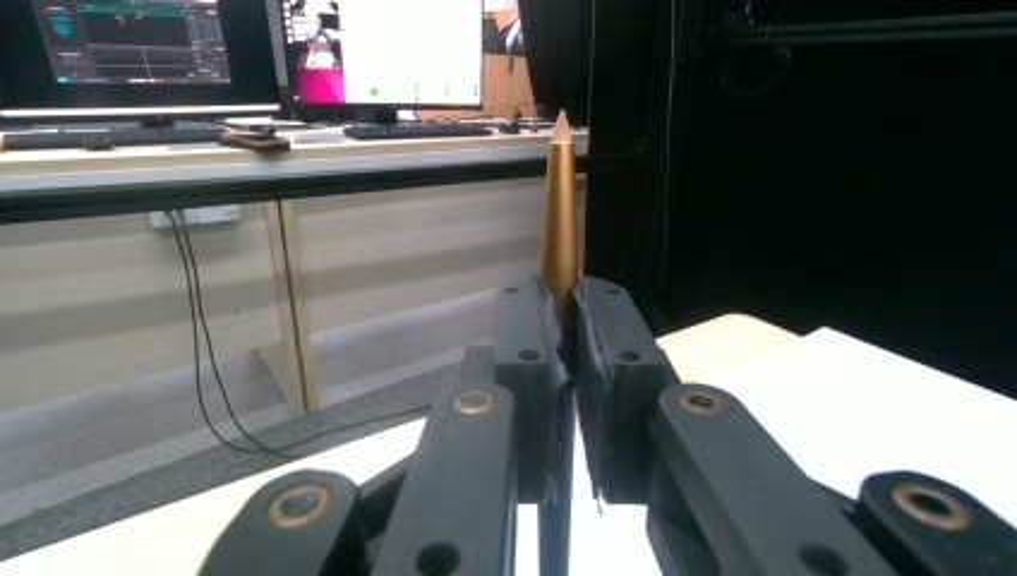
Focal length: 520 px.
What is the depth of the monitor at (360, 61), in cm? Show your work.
Physical span ≈ 60.2 cm
Endpoints: (286, 61), (480, 61)
Span in the image = 480 - 286 = 194 px
Distance from the camera = focal length * physical span / span in the image = 520 * 60.2 / 194 = 161.4 cm
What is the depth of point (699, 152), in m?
1.420
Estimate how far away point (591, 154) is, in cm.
131.3
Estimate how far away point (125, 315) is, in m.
1.153
